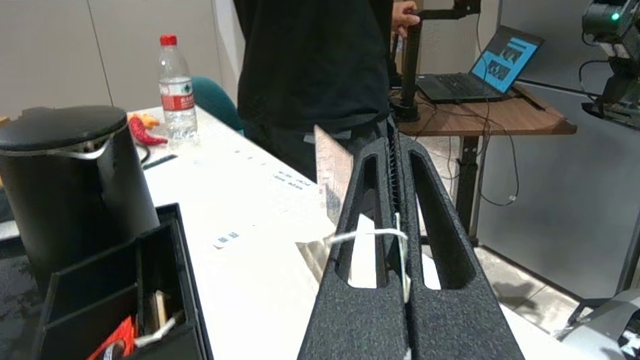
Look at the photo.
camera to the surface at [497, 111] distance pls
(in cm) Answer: About 111.1 cm
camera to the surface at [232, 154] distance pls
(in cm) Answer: About 85.0 cm
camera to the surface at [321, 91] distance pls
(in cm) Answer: About 82.0 cm
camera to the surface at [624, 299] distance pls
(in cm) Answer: About 115.5 cm
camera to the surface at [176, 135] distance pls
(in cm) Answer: About 94.9 cm
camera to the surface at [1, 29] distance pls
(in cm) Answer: About 173.3 cm
